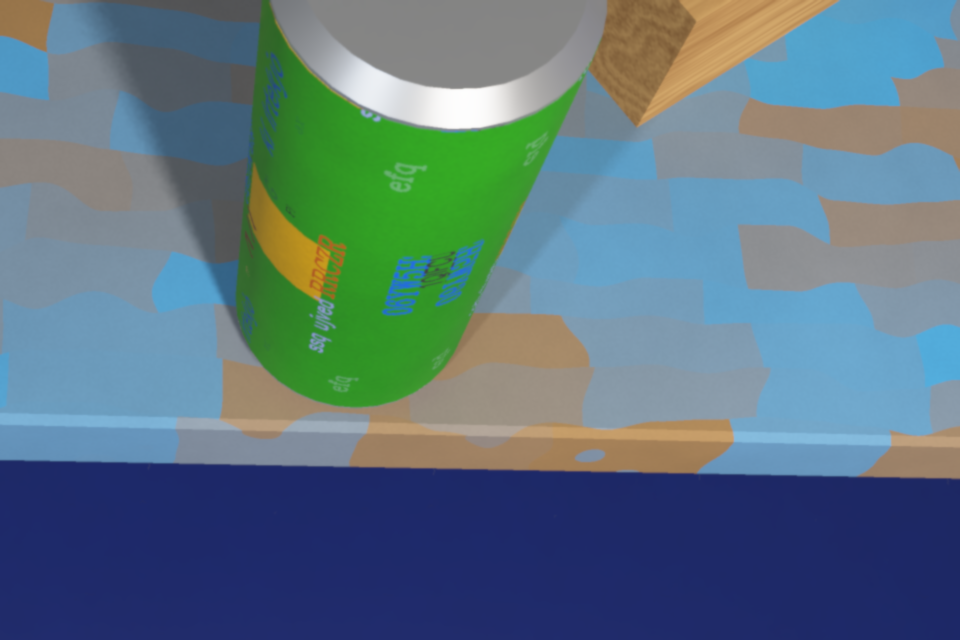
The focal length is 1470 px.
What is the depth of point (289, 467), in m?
1.164
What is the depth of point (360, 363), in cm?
30.4
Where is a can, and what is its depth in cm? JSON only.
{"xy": [392, 177], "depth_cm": 23.0}
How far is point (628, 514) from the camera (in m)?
1.201
